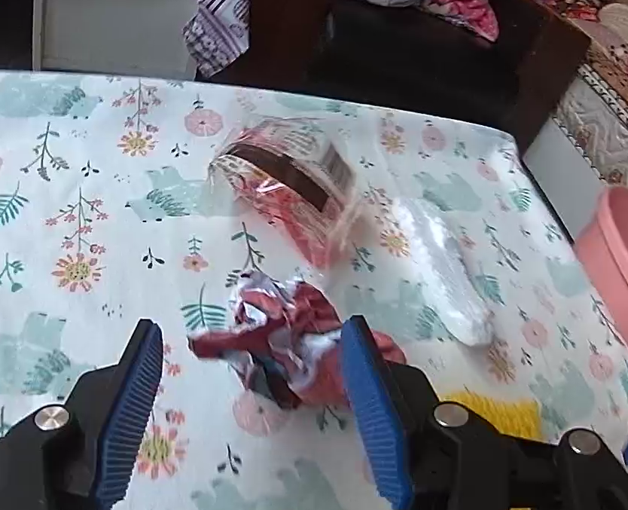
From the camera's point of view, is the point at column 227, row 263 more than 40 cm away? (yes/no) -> no
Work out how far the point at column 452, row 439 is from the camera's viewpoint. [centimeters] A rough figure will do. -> 7 cm
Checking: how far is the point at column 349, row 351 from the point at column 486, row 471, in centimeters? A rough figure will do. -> 6 cm
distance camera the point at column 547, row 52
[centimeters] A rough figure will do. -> 99 cm
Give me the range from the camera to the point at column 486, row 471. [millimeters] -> 65 mm
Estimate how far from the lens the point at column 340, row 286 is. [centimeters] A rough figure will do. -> 23 cm
